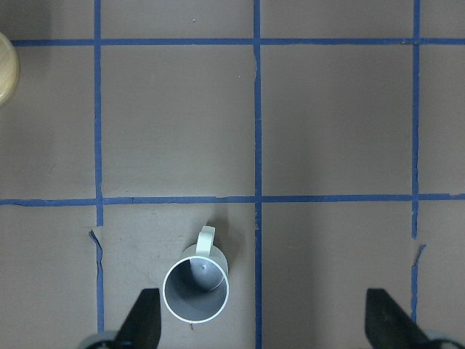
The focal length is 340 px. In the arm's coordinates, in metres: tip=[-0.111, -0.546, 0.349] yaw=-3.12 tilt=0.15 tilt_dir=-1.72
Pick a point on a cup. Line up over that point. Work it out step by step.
Cup: pixel (196, 283)
Where the gripper would land: (239, 220)
Gap right in the image ≈ -0.067 m
Gap up in the image ≈ -0.095 m
Image right, in the arm's axes = (cos(yaw), sin(yaw)) = (cos(-3.12), sin(-3.12)) = (-1.000, -0.022)
Image up, in the arm's axes = (-sin(yaw), cos(yaw)) = (0.022, -1.000)
Move = gap right × image right + gap up × image up = -0.067 × (-1.000, -0.022) + (-0.095) × (0.022, -1.000) = (0.065, 0.096) m
New position = tip + move = (-0.111, -0.546) + (0.065, 0.096) = (-0.046, -0.450) m
Distance to move = √(0.065² + 0.096²) = 0.116 m
Already lined up (within 0.02 m)? 0.116 ≥ 0.02, so no
